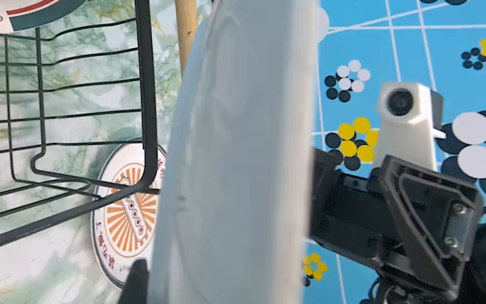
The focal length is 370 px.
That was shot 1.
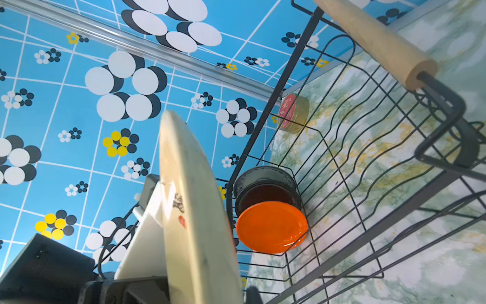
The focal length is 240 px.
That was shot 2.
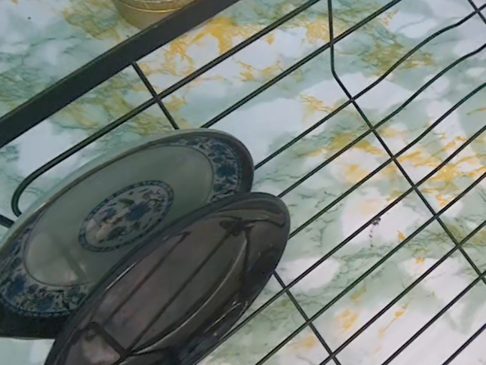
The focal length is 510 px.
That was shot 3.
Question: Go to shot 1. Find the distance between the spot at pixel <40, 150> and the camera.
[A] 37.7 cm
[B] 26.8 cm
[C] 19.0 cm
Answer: A

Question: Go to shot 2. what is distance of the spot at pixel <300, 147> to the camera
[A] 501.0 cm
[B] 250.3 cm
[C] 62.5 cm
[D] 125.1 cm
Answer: C

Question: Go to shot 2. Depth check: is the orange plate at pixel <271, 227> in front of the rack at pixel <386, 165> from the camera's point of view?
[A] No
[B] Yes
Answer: A

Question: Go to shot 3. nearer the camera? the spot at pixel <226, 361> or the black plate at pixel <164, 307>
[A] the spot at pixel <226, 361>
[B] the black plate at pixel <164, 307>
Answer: B

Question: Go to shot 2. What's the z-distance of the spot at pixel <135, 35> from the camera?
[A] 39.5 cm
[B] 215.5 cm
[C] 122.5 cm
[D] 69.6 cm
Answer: D

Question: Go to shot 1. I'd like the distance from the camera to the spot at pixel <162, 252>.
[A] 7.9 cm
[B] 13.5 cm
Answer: A

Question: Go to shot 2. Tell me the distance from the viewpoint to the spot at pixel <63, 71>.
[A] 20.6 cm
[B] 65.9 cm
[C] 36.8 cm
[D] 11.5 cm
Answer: B

